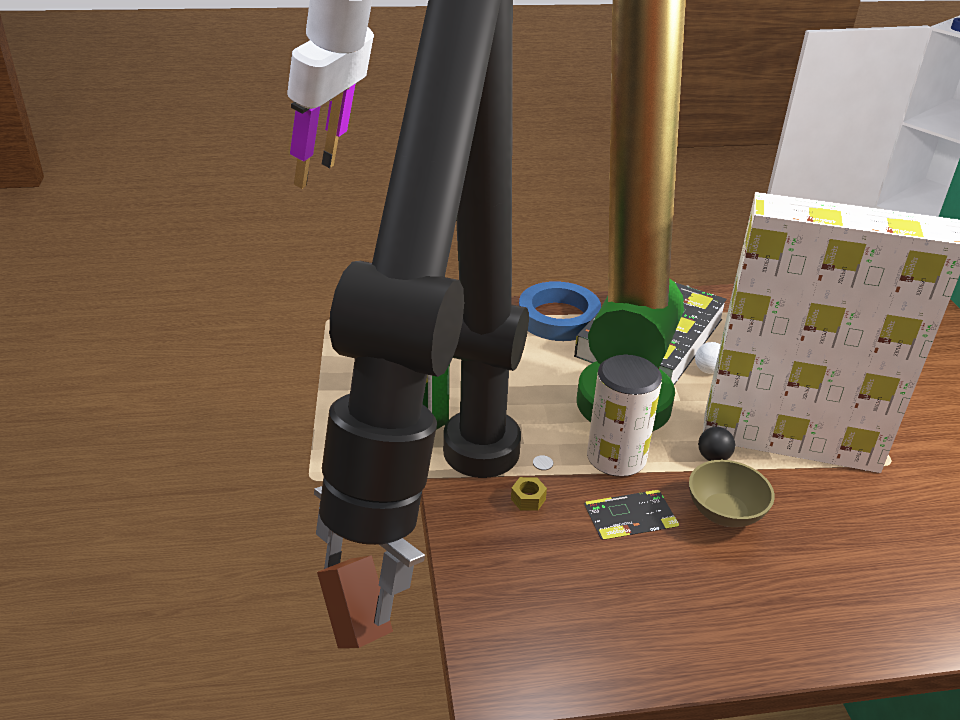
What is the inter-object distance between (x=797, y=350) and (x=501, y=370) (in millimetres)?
310

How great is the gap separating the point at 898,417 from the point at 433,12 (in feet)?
2.16

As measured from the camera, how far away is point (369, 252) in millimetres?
2971

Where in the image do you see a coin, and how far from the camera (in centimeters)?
(542,462), 101.3 centimeters

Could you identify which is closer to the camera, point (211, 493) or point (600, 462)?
point (600, 462)

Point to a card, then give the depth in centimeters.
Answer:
(630, 514), 95.6 centimeters

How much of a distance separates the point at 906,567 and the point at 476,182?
57.1 centimetres

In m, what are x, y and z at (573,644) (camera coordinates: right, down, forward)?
(0.084, 0.255, 0.825)

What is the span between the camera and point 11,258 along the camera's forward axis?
287.1cm

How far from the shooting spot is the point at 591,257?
2.99 meters

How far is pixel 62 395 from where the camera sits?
2.34m

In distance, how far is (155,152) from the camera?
3.53 metres

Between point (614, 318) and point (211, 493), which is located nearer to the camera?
point (614, 318)

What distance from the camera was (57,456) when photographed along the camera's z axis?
2.16 metres

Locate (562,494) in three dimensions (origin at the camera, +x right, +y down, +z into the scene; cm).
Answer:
(8.8, 14.3, 97.8)

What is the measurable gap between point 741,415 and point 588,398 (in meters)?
0.17

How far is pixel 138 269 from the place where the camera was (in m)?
2.84

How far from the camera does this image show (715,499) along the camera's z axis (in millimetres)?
973

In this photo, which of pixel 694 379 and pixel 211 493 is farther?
pixel 211 493
